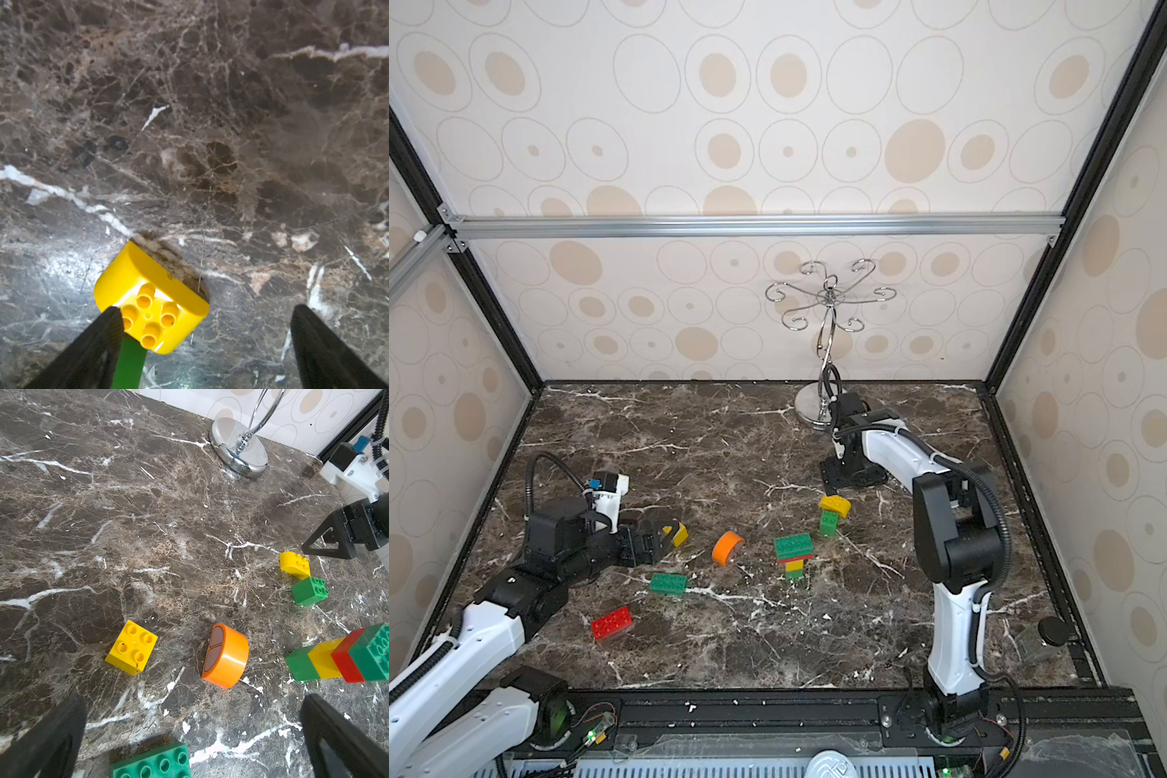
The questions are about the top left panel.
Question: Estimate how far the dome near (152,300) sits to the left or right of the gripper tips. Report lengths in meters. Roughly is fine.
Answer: left: 0.03 meters

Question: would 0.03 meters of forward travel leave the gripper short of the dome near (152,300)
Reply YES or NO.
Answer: NO

